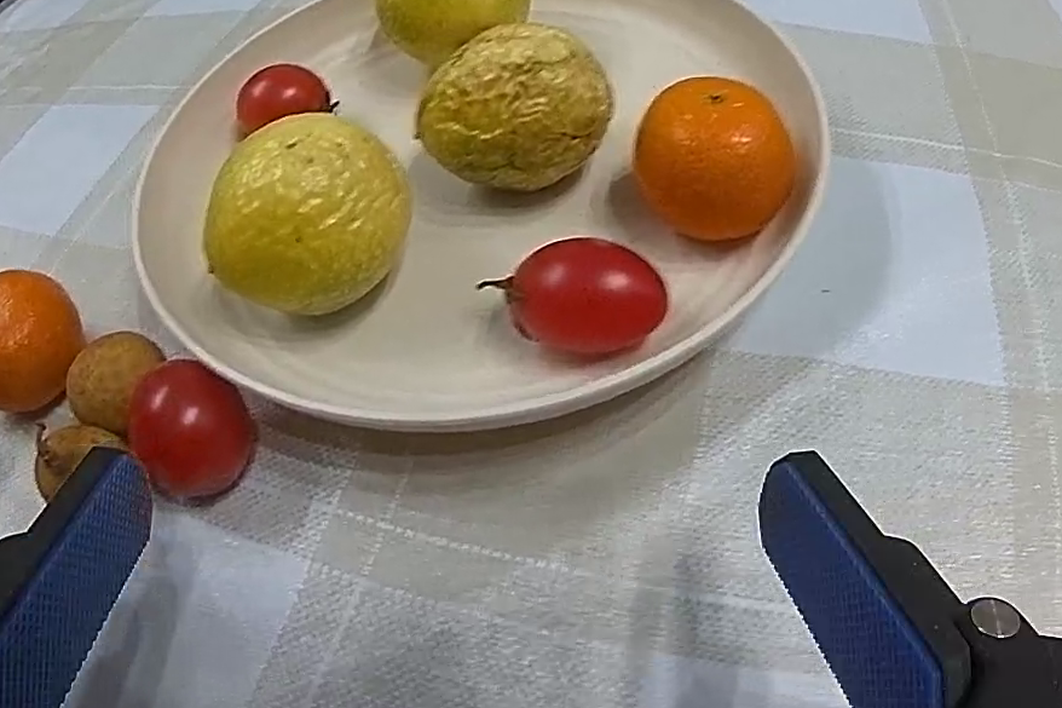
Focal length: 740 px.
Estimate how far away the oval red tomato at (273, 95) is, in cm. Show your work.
Physical size ≈ 3.0 cm
Opposite edges: (235, 107), (324, 81)
Size in pixels = √((324 - 235)² + (107 - 81)²) = 93 px
Distance from the camera = focal length · physical size / size in pixels = 740 · 3.0 / 93 = 23.9 cm
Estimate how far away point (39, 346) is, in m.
0.175
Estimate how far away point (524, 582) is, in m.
0.140
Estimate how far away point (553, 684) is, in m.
0.124
